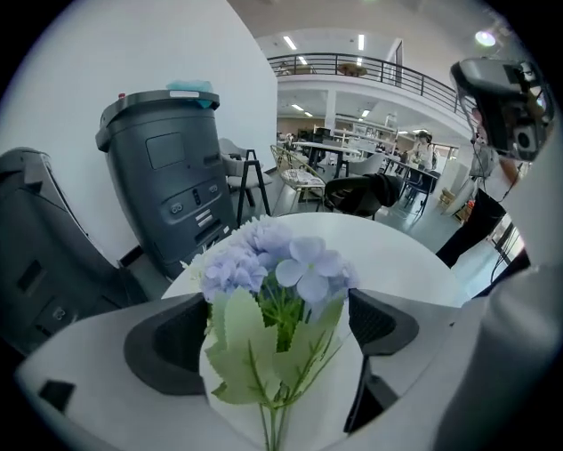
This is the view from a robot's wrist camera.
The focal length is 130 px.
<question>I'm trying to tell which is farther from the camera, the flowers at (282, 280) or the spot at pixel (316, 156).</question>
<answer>the spot at pixel (316, 156)</answer>
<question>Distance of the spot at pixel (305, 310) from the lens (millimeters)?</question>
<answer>85 mm</answer>
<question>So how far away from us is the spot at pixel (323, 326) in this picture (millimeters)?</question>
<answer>84 mm</answer>
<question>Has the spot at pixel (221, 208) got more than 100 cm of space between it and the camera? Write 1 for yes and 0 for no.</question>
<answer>0</answer>
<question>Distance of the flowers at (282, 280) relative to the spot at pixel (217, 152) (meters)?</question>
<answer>0.791 m</answer>
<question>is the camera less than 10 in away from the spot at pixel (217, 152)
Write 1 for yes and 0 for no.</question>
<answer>0</answer>
